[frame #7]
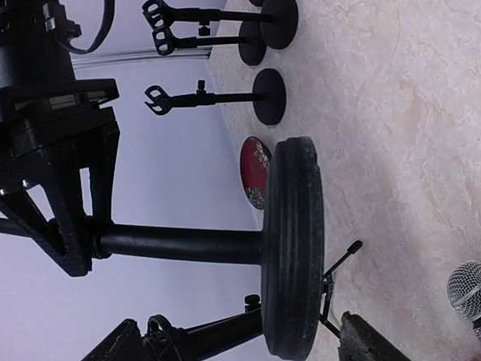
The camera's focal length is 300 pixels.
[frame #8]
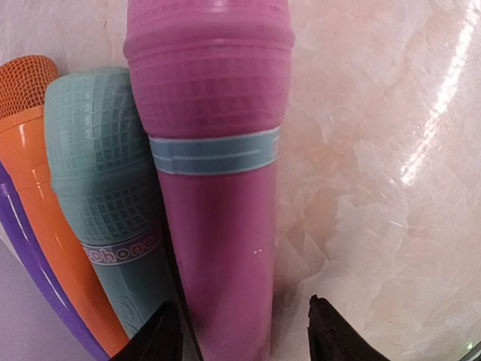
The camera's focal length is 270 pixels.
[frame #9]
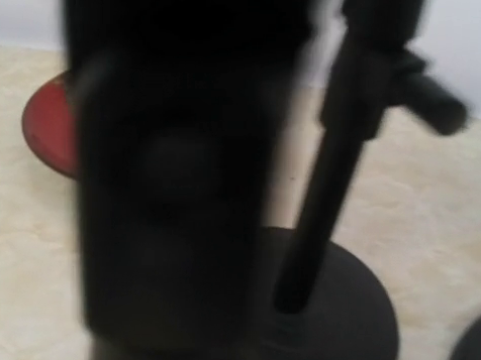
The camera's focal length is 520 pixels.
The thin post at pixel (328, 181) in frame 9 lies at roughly 7 in from the camera.
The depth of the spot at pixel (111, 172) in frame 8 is 3 in.
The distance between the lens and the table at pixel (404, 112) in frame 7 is 11 in.
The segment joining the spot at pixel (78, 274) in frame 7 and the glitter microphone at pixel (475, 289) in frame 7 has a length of 12 in.
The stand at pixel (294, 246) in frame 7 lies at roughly 4 in from the camera.
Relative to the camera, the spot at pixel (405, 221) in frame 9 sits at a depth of 12 in.
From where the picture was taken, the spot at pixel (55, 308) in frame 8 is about 5 in away.
